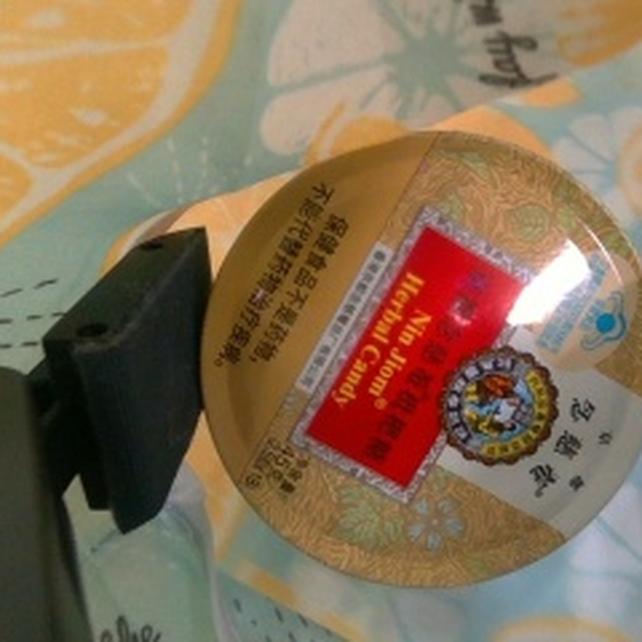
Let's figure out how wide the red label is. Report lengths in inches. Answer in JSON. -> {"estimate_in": 0.6}
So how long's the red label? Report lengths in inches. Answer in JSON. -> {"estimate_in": 1.4}
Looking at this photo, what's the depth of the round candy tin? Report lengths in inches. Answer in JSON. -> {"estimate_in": 3.5}
